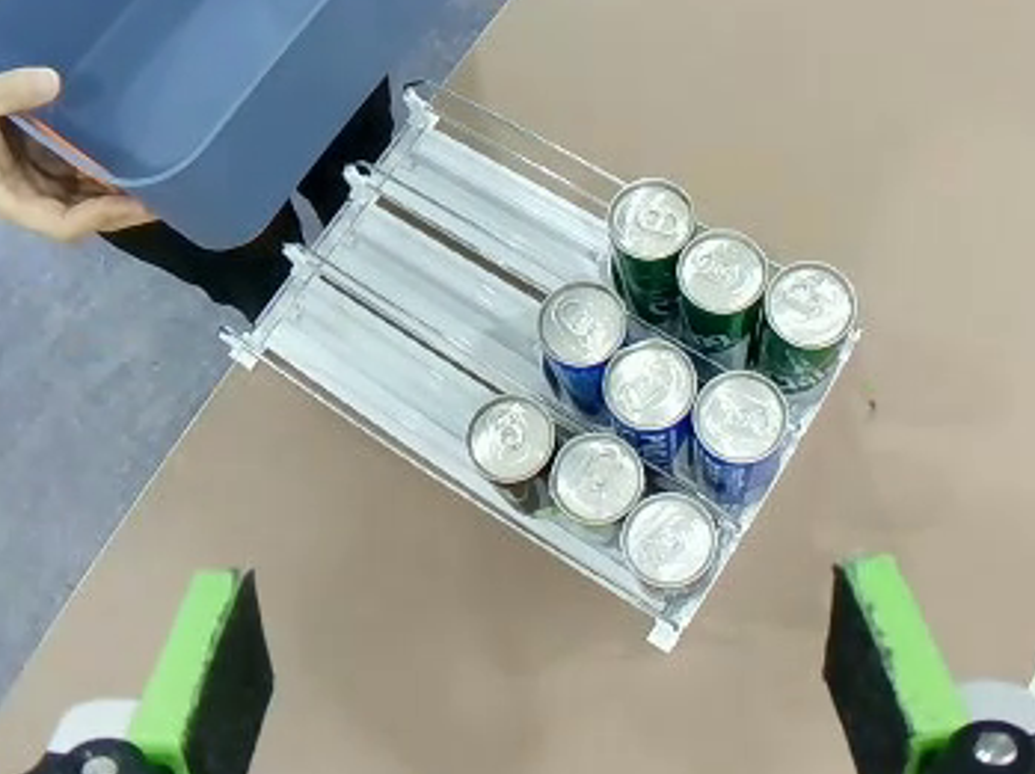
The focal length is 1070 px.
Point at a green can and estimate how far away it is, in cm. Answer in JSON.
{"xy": [814, 301], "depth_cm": 58.3}
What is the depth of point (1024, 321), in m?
0.704
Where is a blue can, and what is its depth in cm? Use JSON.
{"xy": [647, 378], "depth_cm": 57.7}
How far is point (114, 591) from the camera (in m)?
0.709
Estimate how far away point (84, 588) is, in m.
0.713
